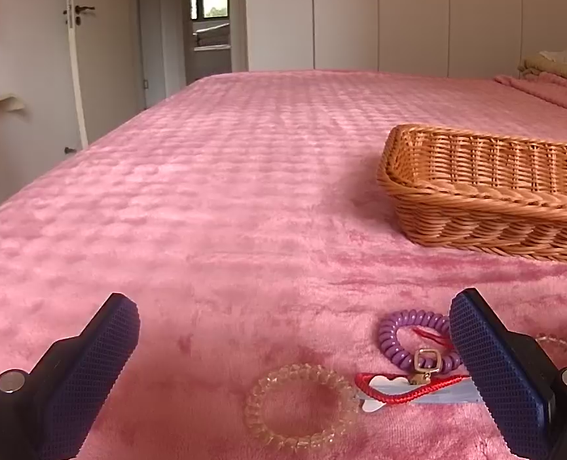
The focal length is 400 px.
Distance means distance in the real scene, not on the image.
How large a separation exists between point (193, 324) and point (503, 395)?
0.19 m

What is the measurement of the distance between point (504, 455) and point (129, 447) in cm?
16.9

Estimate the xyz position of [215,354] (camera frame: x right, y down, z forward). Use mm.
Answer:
(-38, 70, 215)

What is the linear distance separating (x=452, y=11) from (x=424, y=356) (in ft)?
7.26

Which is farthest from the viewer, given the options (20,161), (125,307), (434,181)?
(20,161)

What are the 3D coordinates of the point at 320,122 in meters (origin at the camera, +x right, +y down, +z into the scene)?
(0.063, -0.181, 0.664)

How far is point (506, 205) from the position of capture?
0.25 meters

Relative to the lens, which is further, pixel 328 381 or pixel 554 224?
pixel 554 224

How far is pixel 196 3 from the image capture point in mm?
3862

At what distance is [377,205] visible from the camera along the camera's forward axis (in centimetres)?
37.9

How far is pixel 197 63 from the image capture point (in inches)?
162.70

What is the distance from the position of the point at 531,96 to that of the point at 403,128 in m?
0.96

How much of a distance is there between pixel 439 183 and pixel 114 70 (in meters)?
2.54

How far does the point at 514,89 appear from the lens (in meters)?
1.12

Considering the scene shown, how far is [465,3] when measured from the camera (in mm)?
1795

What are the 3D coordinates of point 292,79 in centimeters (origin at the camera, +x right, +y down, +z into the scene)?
(2.9, -47.1, 120.2)

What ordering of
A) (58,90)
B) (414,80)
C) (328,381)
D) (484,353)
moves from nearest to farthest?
(484,353) → (328,381) → (414,80) → (58,90)

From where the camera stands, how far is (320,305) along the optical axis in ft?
0.83

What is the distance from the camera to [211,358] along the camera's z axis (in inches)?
8.35

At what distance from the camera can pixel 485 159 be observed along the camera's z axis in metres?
0.40

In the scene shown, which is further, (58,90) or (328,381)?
(58,90)

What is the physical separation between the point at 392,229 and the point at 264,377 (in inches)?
7.37

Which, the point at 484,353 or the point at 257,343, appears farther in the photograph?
the point at 257,343
